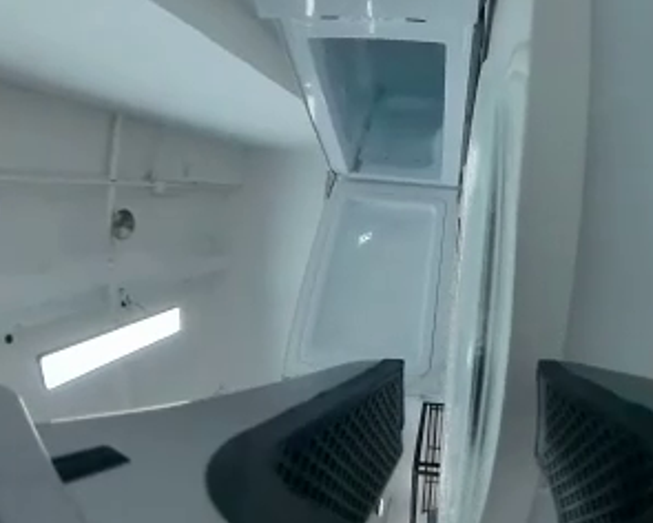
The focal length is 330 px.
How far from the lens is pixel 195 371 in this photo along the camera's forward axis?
4.145 metres

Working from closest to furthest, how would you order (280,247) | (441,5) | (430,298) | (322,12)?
(441,5)
(322,12)
(430,298)
(280,247)

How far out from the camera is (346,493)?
84mm

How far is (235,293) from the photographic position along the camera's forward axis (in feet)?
13.738

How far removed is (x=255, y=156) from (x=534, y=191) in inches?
157.35

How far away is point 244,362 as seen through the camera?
4.342 meters

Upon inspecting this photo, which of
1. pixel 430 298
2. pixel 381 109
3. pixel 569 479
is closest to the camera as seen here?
pixel 569 479

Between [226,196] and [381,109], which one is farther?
[226,196]

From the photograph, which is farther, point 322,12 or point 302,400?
point 322,12

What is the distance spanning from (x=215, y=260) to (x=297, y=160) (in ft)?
4.727

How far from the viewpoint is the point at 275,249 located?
392.3cm

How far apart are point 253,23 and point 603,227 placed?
48.05 inches

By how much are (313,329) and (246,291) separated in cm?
370.4

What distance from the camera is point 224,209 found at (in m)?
4.046

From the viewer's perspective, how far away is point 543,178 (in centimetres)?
8.1

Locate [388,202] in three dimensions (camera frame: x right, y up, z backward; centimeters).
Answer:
(10.6, 10.4, -59.2)

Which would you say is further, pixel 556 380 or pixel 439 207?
pixel 439 207

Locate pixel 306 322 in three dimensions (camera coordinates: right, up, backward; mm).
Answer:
(-32, -94, -553)

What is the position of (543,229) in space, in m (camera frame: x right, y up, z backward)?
(0.062, 0.008, -0.083)

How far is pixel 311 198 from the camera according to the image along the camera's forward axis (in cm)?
368.9

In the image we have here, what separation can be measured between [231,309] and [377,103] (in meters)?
3.868

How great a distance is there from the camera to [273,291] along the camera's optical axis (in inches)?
158.53

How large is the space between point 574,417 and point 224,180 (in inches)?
153.51
